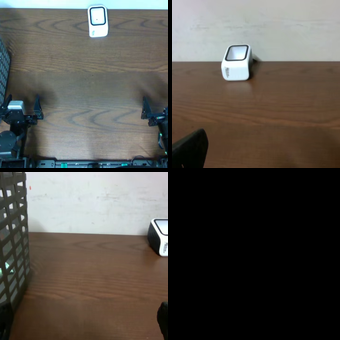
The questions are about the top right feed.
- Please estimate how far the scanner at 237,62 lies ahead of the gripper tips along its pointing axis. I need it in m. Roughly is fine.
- 0.38 m
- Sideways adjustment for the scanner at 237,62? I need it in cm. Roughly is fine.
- Left by 13 cm
